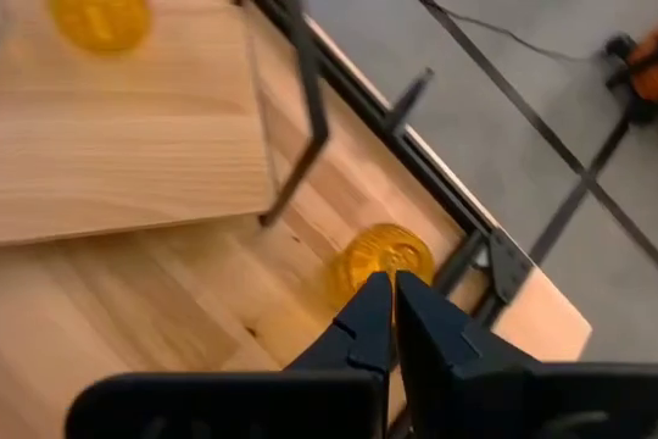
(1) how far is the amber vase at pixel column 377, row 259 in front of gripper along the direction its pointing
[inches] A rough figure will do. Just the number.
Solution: 7
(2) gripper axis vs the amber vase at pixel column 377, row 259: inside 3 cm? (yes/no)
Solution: No
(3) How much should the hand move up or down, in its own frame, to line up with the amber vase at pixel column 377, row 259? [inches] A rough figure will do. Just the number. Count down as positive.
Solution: 3
